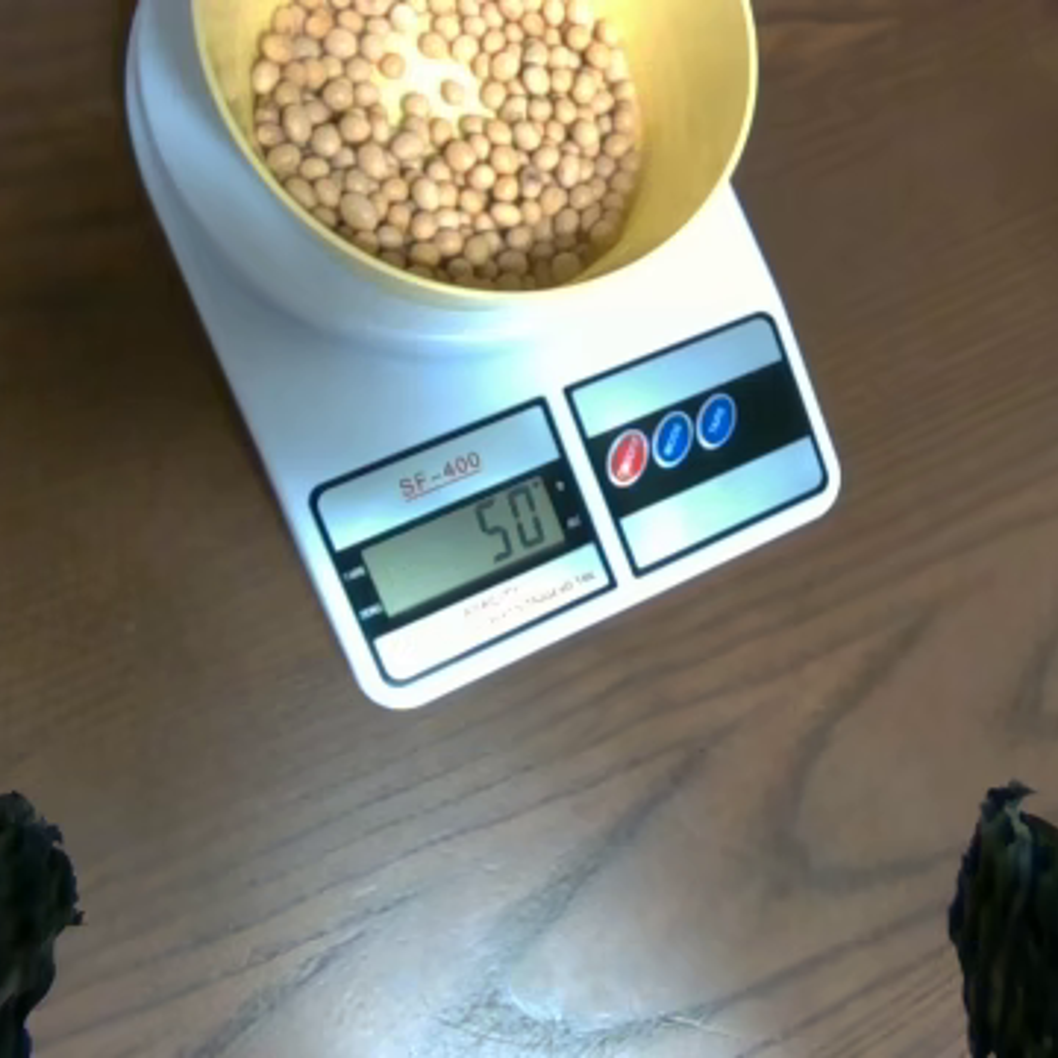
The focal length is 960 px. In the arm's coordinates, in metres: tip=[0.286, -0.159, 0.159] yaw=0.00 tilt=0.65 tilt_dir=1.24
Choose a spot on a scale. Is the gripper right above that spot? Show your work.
Scale: pixel (571, 504)
Spot straight below the gripper: (367, 746)
Offset right in the picture: about 0.050 m
Offset up in the picture: about 0.064 m
Picture right, in the arm's axes = (cos(yaw), sin(yaw)) = (cos(0.00), sin(0.00)) = (1.000, 0.000)
Picture up, in the arm's axes = (-sin(yaw), cos(yaw)) = (0.000, 1.000)
Move = offset right * picture right + offset up * picture up = 0.050 * (1.000, 0.000) + 0.064 * (0.000, 1.000) = (0.050, 0.064) m
Goal = tip + move = (0.286, -0.159) + (0.050, 0.064) = (0.336, -0.095) m
Distance to move = sqrt(0.050^2 + 0.064^2) = 0.081 m
Lined up (within 0.02 m)? 0.081 >= 0.02, so no
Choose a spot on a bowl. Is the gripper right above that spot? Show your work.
Bowl: pixel (715, 163)
Spot straight below the gripper: (367, 746)
Offset right in the picture: about 0.064 m
Offset up in the picture: about 0.130 m
Picture right, in the arm's axes = (cos(yaw), sin(yaw)) = (cos(0.00), sin(0.00)) = (1.000, 0.000)
Picture up, in the arm's axes = (-sin(yaw), cos(yaw)) = (0.000, 1.000)
Move = offset right * picture right + offset up * picture up = 0.064 * (1.000, 0.000) + 0.130 * (0.000, 1.000) = (0.064, 0.130) m
Goal = tip + move = (0.286, -0.159) + (0.064, 0.130) = (0.350, -0.029) m
Distance to move = sqrt(0.064^2 + 0.130^2) = 0.145 m
Lined up (within 0.02 m)? 0.145 >= 0.02, so no
